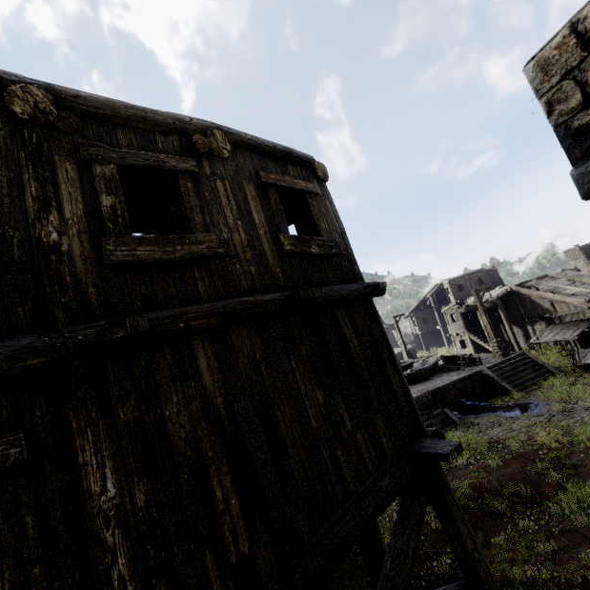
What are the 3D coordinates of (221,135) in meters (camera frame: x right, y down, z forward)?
(-1.12, -2.42, 4.58)

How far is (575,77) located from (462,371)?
68.1 ft

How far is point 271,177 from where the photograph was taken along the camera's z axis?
16.2 ft

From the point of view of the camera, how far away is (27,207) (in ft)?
9.16

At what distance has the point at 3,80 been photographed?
3.01 metres

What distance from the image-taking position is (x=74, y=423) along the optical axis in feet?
7.97

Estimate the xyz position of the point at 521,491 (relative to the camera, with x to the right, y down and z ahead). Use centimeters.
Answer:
(723, 625, 987)

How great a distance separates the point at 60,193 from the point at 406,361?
24216mm

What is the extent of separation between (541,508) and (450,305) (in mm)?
25373

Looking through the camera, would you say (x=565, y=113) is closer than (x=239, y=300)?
Yes

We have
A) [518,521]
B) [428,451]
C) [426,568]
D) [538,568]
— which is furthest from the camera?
[518,521]

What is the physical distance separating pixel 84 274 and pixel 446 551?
1089cm

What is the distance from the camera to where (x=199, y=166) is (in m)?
4.23

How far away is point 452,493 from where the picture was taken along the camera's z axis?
5102 millimetres

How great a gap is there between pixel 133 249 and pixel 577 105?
4156 mm

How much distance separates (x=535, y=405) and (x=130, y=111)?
19.6 metres

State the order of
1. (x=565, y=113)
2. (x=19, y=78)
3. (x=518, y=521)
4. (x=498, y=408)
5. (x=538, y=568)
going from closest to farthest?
1. (x=565, y=113)
2. (x=19, y=78)
3. (x=538, y=568)
4. (x=518, y=521)
5. (x=498, y=408)

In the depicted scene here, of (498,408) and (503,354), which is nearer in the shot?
(498,408)

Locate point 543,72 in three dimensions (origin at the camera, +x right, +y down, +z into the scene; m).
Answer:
(2.12, -1.90, 2.58)

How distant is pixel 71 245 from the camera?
2923mm

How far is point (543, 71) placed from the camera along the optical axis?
258 centimetres

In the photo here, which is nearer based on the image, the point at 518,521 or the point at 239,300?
the point at 239,300

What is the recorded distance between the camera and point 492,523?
8981 mm
